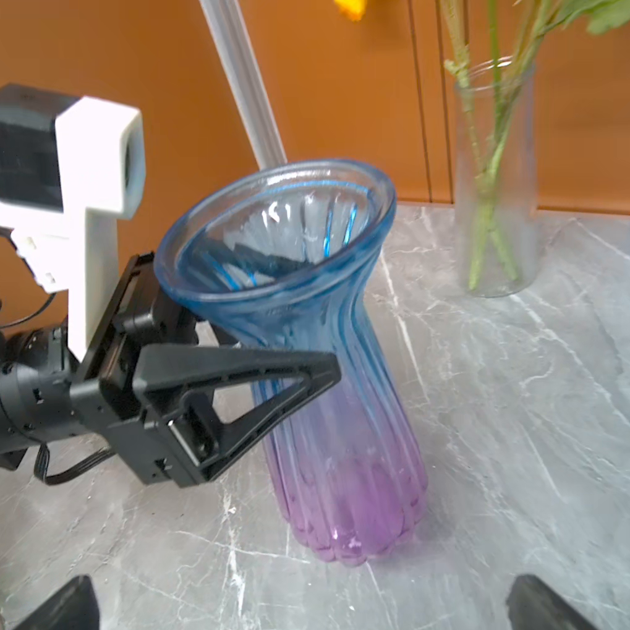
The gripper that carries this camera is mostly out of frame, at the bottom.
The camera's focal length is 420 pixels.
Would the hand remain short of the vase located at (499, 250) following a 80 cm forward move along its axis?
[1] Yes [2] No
[2]
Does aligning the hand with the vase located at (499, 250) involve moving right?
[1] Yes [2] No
[1]
